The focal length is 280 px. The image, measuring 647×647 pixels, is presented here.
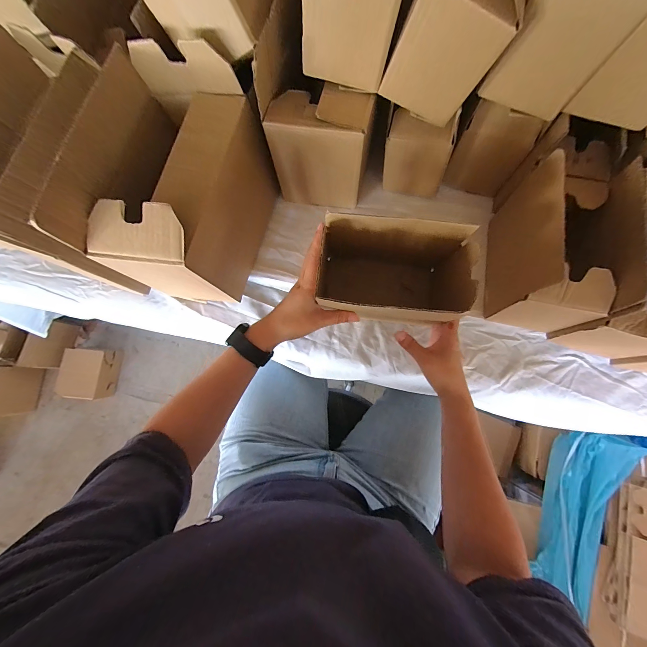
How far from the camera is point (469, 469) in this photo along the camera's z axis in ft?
1.118

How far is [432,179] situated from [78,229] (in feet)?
1.592

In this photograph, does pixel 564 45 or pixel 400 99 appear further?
pixel 400 99

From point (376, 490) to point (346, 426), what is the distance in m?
0.143

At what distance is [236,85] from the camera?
1.116 feet

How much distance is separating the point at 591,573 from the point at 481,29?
3.128 feet

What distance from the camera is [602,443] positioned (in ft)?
2.129

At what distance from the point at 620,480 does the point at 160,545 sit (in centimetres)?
86.0

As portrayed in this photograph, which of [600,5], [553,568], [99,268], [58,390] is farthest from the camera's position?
[58,390]

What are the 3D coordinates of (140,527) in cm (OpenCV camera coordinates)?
(-14.2, 15.8, 21.7)

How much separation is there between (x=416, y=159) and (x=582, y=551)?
866 millimetres

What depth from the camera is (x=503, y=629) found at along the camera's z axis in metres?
0.210

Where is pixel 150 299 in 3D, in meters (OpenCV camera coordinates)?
(-0.303, -0.042, 0.492)

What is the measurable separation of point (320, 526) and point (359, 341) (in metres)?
0.264

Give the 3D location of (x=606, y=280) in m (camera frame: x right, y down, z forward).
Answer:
(0.318, -0.048, 0.314)

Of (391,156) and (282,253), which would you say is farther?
(282,253)

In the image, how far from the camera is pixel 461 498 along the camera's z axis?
33.8 cm

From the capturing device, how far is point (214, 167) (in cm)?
32.9

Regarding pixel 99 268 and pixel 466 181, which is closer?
pixel 99 268

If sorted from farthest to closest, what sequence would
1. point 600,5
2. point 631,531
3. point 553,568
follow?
1. point 553,568
2. point 631,531
3. point 600,5

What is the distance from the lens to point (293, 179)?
1.484ft

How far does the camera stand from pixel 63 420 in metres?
1.083

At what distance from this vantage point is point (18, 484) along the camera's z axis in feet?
3.463
